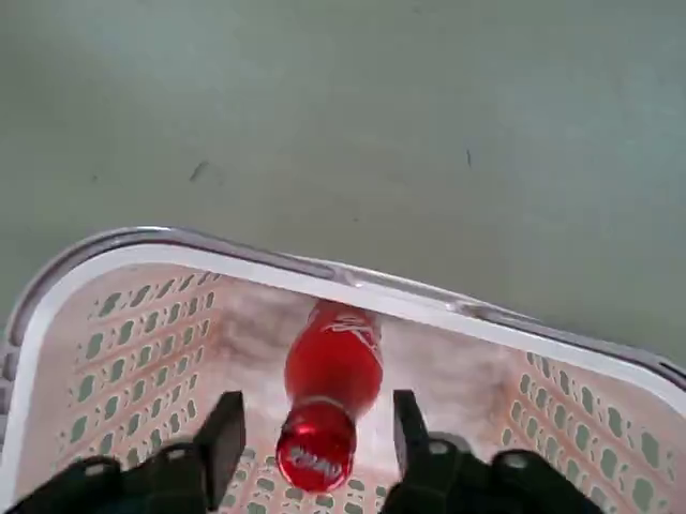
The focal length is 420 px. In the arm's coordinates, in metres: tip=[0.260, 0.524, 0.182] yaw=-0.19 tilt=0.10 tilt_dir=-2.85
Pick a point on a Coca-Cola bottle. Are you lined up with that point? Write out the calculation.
Coca-Cola bottle: at (327, 386)
Spot straight below the gripper: (324, 395)
Error right in the image ~ -0.001 m
Error up in the image ~ -0.004 m
Image right, in the arm's axes = (cos(yaw), sin(yaw)) = (cos(-0.19), sin(-0.19)) = (0.982, -0.189)
Image up, in the arm's axes = (-sin(yaw), cos(yaw)) = (0.189, 0.982)
Move = error right * image right + error up * image up = -0.001 * (0.982, -0.189) + (-0.004) * (0.189, 0.982) = (-0.002, -0.004) m
New position = tip + move = (0.260, 0.524) + (-0.002, -0.004) = (0.258, 0.520) m
Distance to move = sqrt((-0.002)**2 + (-0.004)**2) = 0.004 m
Lined up (within 0.02 m)? 0.004 < 0.02, so yes
